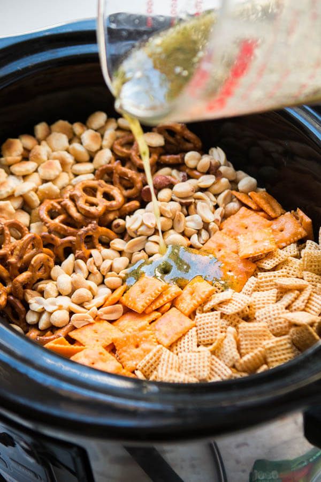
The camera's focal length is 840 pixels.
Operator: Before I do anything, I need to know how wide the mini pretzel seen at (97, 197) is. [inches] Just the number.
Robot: 1.2
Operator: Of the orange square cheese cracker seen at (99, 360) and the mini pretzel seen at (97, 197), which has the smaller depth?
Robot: orange square cheese cracker
